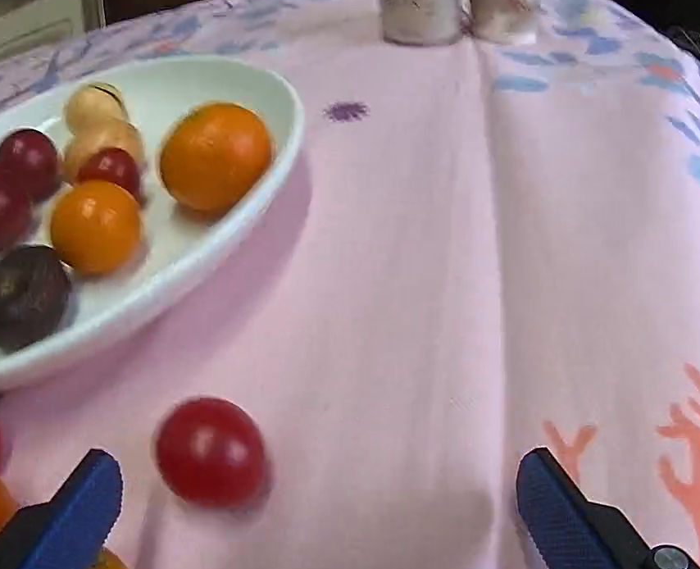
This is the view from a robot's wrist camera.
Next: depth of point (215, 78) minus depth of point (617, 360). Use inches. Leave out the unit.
5.2
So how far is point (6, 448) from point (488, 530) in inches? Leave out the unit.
6.2
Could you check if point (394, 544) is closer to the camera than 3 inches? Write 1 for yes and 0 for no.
0
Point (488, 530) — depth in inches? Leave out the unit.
4.3
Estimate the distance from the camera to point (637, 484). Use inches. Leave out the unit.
4.4
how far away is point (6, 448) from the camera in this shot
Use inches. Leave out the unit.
5.5
